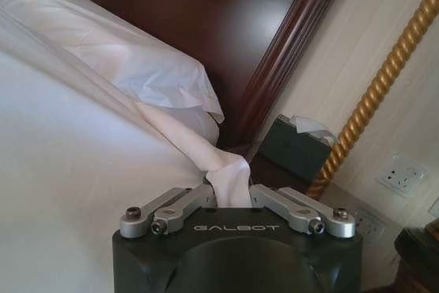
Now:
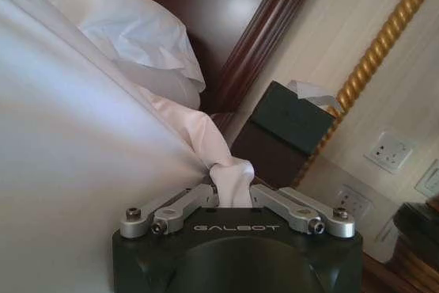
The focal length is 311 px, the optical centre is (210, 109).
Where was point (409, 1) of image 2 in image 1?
[410, 33]
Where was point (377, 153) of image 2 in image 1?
[389, 177]
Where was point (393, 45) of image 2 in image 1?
[398, 74]
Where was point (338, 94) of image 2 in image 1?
[347, 122]
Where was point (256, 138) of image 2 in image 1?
[263, 168]
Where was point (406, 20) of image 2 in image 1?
[410, 51]
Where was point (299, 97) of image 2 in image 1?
[298, 131]
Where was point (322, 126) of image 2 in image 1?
[320, 157]
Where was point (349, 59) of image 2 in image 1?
[357, 89]
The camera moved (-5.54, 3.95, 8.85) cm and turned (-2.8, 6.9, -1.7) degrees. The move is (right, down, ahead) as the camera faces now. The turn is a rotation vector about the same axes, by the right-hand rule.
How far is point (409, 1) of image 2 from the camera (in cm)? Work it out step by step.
Match in image 1: (410, 33)
Lens distortion: small
With the camera's turn undone = (410, 33) rotated by (2.8, -6.9, 1.7) degrees = (365, 27)
Parallax in x = 365 - 409 = -44 px
Pixels from centre = 365 - 210 = 155 px
Depth = (focal length * move right - pixels from centre * move ahead) / parallax = (311 * (-5.54) - 155 * 8.85) / (-44) = (-1722.94 - 1371.75) / (-44) = -3094.69 / (-44) = 70.3 cm
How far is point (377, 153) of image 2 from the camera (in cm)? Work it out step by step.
Match in image 1: (389, 177)
Lens distortion: small
With the camera's turn undone = (389, 177) rotated by (2.8, -6.9, 1.7) degrees = (339, 162)
Parallax in x = 339 - 377 = -38 px
Pixels from centre = 339 - 210 = 129 px
Depth = (focal length * move right - pixels from centre * move ahead) / parallax = (311 * (-5.54) - 129 * 8.85) / (-38) = (-1722.94 - 1141.65) / (-38) = -2864.59 / (-38) = 75.4 cm
